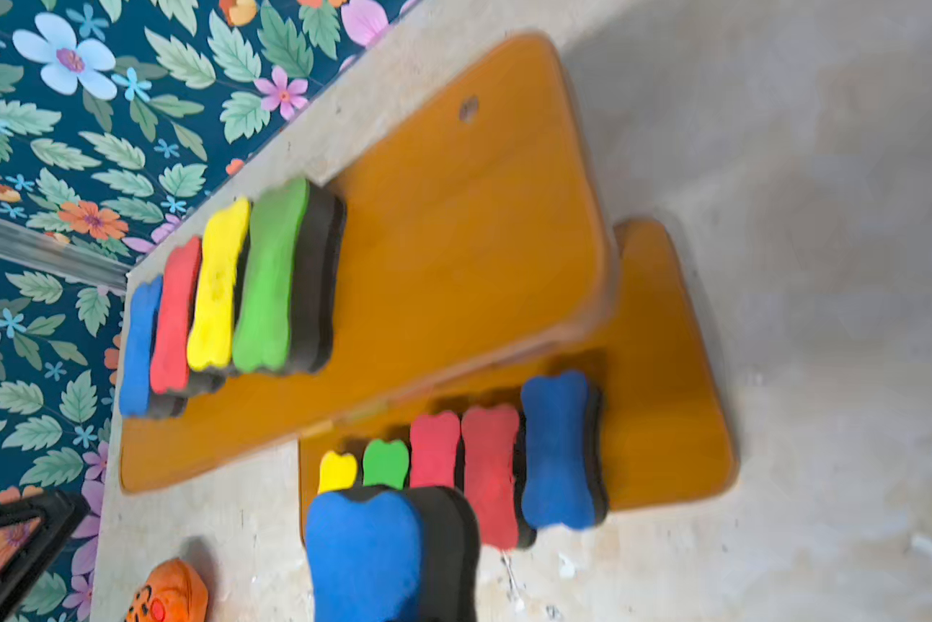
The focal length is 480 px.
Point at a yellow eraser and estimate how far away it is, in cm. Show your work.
Position in the image: (225, 234)
Edges: (206, 368), (227, 208)
Span in the image = √((227 − 206)² + (368 − 208)²) = 161 px
True span ≈ 6.8 cm
Distance from the camera = focal length × true span ÷ span in the image = 480 × 6.8 ÷ 161 = 20.3 cm
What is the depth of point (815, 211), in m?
0.213
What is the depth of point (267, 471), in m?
0.439
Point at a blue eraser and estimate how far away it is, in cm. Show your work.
Position in the image: (561, 403)
Edges: (525, 450), (598, 450)
Span in the image = 598 − 525 = 73 px
True span ≈ 3.5 cm
Distance from the camera = focal length × true span ÷ span in the image = 480 × 3.5 ÷ 73 = 23.0 cm
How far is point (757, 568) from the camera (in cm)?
20.4
